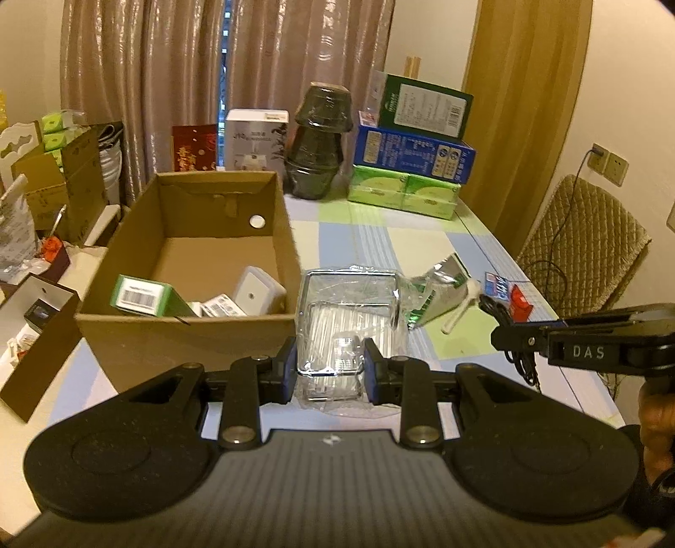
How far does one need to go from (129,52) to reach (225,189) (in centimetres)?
141.2

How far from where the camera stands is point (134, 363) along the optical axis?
243 millimetres

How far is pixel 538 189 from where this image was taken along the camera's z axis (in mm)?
1008

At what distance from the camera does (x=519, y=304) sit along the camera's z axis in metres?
0.465

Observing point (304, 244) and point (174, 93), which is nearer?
point (304, 244)

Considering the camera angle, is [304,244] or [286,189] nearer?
[304,244]

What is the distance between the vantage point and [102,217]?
1147 mm

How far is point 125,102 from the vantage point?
47.99 inches

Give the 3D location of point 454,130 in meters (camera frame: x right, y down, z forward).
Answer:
(0.281, -0.312, 0.633)

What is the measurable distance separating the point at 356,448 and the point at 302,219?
612 millimetres

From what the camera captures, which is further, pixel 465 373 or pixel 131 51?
pixel 131 51

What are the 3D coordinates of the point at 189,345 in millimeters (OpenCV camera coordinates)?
(-122, 68, 244)

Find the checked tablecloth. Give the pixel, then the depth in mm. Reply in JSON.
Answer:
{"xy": [380, 245], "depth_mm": 615}

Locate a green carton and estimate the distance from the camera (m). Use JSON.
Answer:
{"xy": [143, 295], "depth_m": 0.230}

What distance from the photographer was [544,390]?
360 mm

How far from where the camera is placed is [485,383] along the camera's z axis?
8.1cm

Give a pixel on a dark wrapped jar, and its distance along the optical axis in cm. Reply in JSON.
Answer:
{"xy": [317, 143], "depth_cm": 64.5}

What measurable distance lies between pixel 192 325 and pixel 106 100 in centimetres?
182.2

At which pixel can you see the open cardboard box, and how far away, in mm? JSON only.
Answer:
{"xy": [139, 337], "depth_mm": 226}

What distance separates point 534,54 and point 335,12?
0.994m

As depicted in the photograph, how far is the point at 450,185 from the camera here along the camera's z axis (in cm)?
69.8
